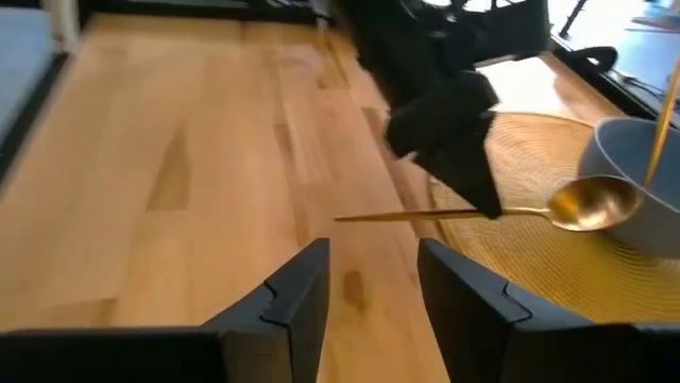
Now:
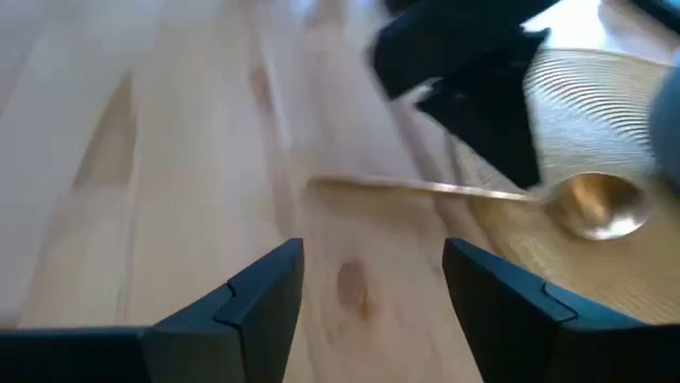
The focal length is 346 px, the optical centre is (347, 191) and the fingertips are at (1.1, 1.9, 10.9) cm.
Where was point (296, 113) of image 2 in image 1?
[311, 158]
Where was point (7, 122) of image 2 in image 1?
[97, 158]
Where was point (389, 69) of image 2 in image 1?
[396, 140]
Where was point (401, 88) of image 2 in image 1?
[404, 152]
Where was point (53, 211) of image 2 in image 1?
[134, 224]
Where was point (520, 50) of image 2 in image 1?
[479, 125]
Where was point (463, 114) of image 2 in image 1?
[445, 166]
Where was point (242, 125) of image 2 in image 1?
[270, 166]
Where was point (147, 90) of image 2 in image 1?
[197, 136]
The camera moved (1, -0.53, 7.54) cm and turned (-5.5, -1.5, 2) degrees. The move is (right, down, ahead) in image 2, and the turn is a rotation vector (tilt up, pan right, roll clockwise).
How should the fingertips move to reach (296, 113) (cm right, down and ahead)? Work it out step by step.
Same point in image 1: (311, 158)
Lens distortion: small
Without the rotation = (311, 158) rotated by (5.5, 1.5, -2) degrees = (318, 125)
Parallax in x = 318 - 296 = 22 px
Pixels from centre = 318 - 347 = -29 px
Depth = (focal length * move right - pixels from centre * move ahead) / parallax = (346 * 1 - (-29) * 7.54) / 22 = (346 - (-218.66)) / 22 = 564.66 / 22 = 25.7 cm
Right of the camera = (x - centre x) * depth / focal length = (296 - 347) * 25.7 / 346 = -3.8 cm
Down from the camera = (y - centre y) * depth / focal length = (113 - 191) * 25.7 / 346 = -5.8 cm
From the fingertips = (right, down, depth) - fingertips = (-3.8, -5.8, 25.7) - (1.1, 1.9, 10.9) = (-4.9, -7.7, 14.8) cm
Is that point where the fingertips would close? no
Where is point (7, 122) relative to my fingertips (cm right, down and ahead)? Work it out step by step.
Same point in image 1: (97, 158)
Lens distortion: small
Without the rotation = (97, 158) rotated by (5.5, 1.5, -2) degrees = (106, 134)
Parallax in x = 106 - 7 = 99 px
Pixels from centre = 106 - 347 = -241 px
Depth = (focal length * move right - pixels from centre * move ahead) / parallax = (346 * 1 - (-241) * 7.54) / 99 = (346 - (-1817.14)) / 99 = 2163.14 / 99 = 21.8 cm
Right of the camera: about -21.6 cm
Down from the camera: about -4.4 cm
From the fingertips = (right, down, depth) - fingertips = (-21.6, -4.4, 21.8) - (1.1, 1.9, 10.9) = (-22.7, -6.3, 10.9) cm
Is that point where the fingertips would close? no
